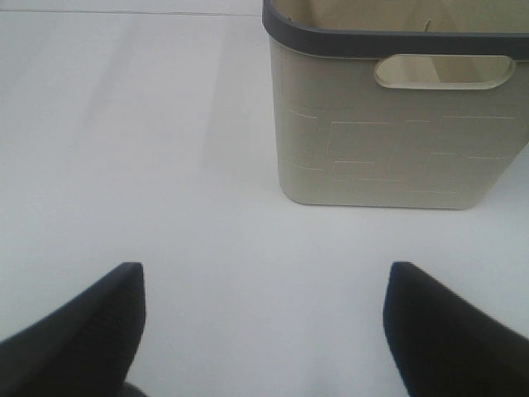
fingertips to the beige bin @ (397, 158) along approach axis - 24 centimetres
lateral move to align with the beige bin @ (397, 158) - 12 centimetres right
